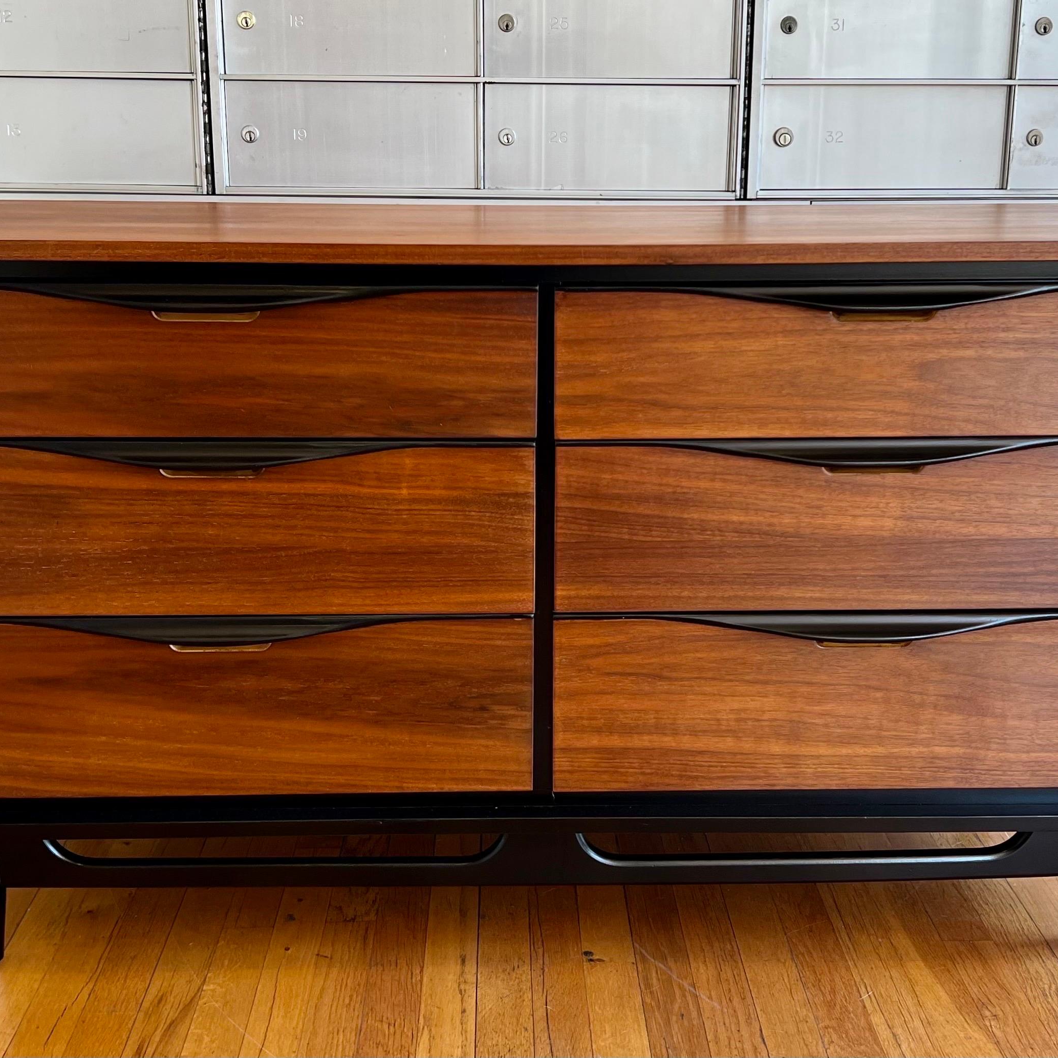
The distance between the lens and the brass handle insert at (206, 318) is one hundred eighty-two centimetres.
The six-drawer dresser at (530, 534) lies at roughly one hundred eighty-eight centimetres from the camera.
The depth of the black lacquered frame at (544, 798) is one hundred ninety-six centimetres.
